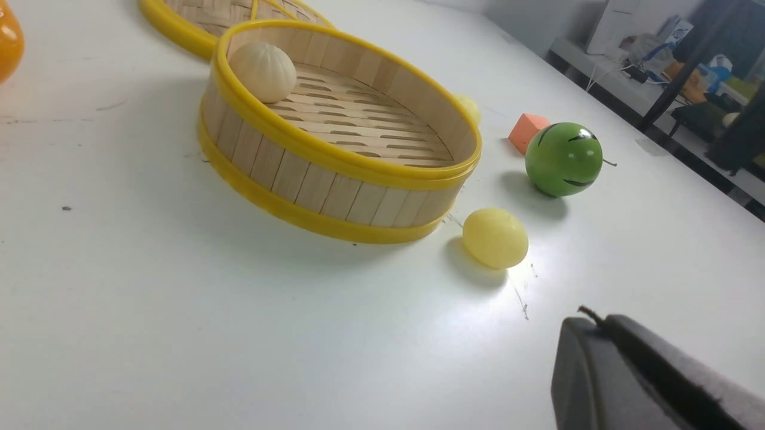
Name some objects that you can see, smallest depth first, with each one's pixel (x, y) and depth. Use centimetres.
1. orange pumpkin: [11, 37]; 32.8 cm
2. white round ball: [268, 73]; 41.8 cm
3. yellow ball: [493, 236]; 41.9 cm
4. round bamboo basket: [366, 146]; 44.6 cm
5. green watermelon ball: [563, 159]; 53.5 cm
6. yellow ball: [470, 105]; 59.9 cm
7. orange block: [528, 125]; 63.9 cm

